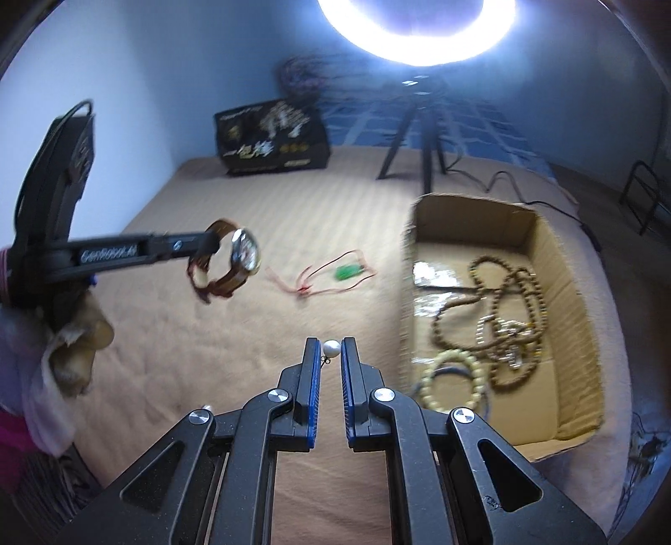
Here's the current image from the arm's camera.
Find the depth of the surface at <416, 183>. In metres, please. 0.403
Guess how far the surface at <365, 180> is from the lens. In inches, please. 16.8
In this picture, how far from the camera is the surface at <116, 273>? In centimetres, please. 37.6
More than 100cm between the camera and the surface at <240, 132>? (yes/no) No
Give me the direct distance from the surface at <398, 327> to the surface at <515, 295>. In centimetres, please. 14.0
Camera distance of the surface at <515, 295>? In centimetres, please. 22.9
